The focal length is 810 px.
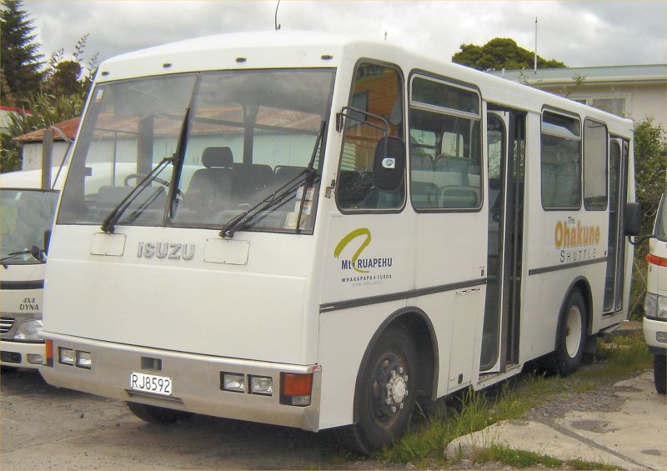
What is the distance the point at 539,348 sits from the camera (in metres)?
8.59

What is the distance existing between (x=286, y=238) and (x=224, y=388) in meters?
1.03

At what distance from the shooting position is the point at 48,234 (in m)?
7.24

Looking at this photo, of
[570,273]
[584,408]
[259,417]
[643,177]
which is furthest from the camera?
[643,177]

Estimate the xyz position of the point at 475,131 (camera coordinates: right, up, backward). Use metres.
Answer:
(1.24, 0.91, -7.12)

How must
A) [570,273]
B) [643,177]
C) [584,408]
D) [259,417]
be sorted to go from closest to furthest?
[259,417], [584,408], [570,273], [643,177]

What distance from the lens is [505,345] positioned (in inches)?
312

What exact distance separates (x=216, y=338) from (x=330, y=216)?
42.3 inches

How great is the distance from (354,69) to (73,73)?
27.6m

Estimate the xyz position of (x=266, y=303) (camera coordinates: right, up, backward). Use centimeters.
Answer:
(-42, -43, -509)

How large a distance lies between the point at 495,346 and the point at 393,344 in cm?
205

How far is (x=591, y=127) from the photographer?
9867 millimetres

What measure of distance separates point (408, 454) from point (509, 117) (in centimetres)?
364

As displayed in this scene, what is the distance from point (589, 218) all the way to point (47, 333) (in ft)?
21.1

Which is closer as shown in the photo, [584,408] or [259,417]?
[259,417]

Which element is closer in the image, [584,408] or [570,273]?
[584,408]

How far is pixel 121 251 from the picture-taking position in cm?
564

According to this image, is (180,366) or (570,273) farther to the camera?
(570,273)

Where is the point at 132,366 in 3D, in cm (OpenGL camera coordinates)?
(-135, -88, -547)

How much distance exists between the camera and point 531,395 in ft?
26.3

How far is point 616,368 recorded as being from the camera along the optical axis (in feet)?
31.8

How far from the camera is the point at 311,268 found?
16.5ft

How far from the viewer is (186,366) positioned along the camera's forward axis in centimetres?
528
